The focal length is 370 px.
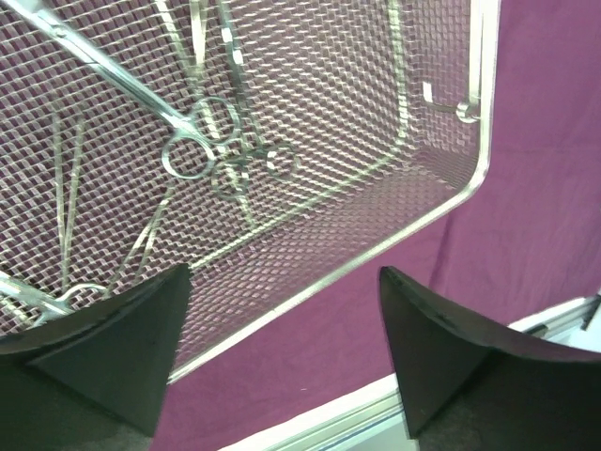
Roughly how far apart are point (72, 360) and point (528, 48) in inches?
16.42

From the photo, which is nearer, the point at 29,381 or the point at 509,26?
the point at 29,381

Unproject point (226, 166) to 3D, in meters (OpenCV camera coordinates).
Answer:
(-0.048, -0.042, 0.245)

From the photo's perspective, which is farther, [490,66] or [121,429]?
[490,66]

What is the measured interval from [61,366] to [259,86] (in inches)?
7.98

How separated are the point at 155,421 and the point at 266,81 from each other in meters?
0.197

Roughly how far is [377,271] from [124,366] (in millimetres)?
307

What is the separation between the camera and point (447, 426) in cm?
8.1

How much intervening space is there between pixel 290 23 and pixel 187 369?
219 mm

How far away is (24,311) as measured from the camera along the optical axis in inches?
8.71

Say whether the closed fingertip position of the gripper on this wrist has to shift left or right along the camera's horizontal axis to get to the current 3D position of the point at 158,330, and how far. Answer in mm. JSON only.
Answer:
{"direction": "left", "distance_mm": 38}

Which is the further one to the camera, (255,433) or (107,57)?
(255,433)

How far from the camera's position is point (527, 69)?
0.351 metres

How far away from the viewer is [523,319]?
2.087ft

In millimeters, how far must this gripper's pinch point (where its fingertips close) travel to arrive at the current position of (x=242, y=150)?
123

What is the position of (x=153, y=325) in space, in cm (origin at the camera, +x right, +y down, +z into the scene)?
(-4.3, 2.9, 11.0)

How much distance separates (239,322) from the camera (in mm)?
236

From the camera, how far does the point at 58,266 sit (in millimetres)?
220

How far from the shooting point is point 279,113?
24.7 cm

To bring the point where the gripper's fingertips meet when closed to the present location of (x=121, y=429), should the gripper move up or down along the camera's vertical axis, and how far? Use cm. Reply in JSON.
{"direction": "down", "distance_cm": 3.3}

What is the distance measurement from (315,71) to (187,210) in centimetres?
12.6

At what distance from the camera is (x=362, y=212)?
0.952 ft

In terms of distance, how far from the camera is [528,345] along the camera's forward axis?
0.234ft

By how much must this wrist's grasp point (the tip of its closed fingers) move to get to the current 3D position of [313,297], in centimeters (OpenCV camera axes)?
(1.9, 4.6, 19.6)

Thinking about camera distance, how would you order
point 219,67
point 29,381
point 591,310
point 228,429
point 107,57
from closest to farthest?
point 29,381 → point 107,57 → point 219,67 → point 228,429 → point 591,310

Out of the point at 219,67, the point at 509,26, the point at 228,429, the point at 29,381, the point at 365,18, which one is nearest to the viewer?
the point at 29,381

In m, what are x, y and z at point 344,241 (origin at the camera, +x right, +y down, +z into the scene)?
(0.033, 0.008, 0.272)
